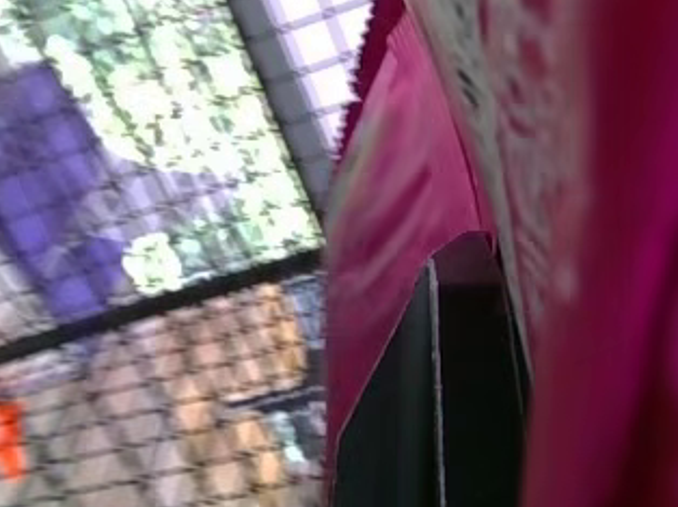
- Estimate the camera's range to pixel 489,352. [cm] Digits only.
= 7
- How far does pixel 499,346 lie from the point of view of this shot in cm? Digits only.
= 8
- Distance between pixel 489,352 and pixel 674,119 please
[cm] Digits only.
= 3
